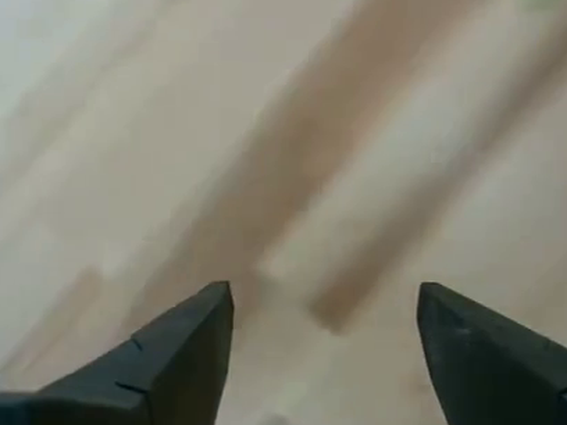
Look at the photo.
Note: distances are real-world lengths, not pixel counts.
### How far does the point at 268,406 sit from the point at 192,115? Reply in plain English.
The vector from the point at 192,115 to the point at 268,406 has a length of 0.129 meters.

### Need the closer of the point at 66,364 and the point at 517,338 to the camera. Reply in plain English.
Of the two, the point at 66,364 and the point at 517,338, the one nearest the camera is the point at 517,338.

### Could you tell me how far apart the point at 66,364 and the point at 214,103 really are? Reply in plain English.
Between the point at 66,364 and the point at 214,103, the distance is 0.131 meters.

### how far between the point at 324,263 and the point at 60,192
Reply in plain English.
A straight line from the point at 324,263 to the point at 60,192 would be 0.121 meters long.

### Tell me how far into the scene the point at 192,115 sits, measured from the camera. Reply in plain English.
The scene depth at the point at 192,115 is 0.200 meters.

### From where this photo was taken, how far away is the point at 214,103? Reply in plain English.
The distance between the lens and the point at 214,103 is 0.200 meters.

### Find the distance between the point at 268,406 and the camera. Reply in plain English.
Relative to the camera, the point at 268,406 sits at a depth of 0.184 meters.

### What's the distance from my viewpoint to the point at 324,263? Reply in plain English.
Looking through the camera, the point at 324,263 is about 0.188 meters away.

